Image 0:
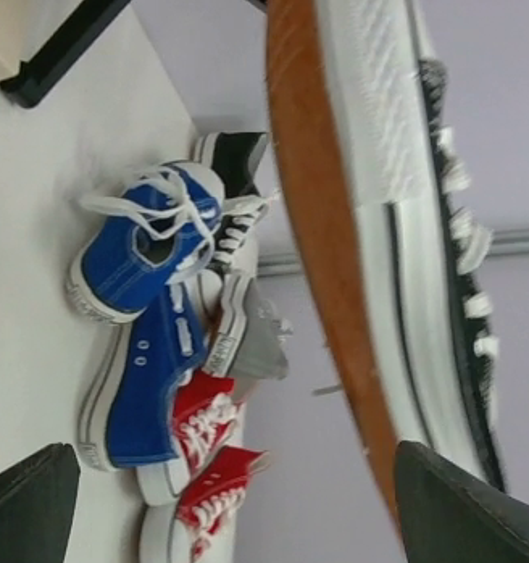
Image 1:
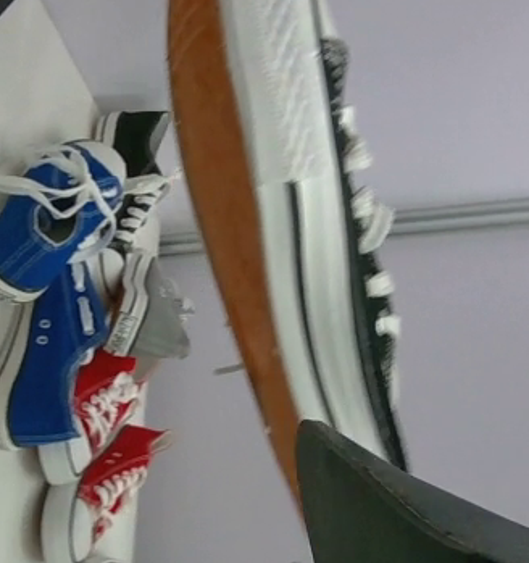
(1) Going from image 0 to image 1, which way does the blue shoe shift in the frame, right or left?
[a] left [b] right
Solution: a
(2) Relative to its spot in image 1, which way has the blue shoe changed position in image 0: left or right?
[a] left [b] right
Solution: b
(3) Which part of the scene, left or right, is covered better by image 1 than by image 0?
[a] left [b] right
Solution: b
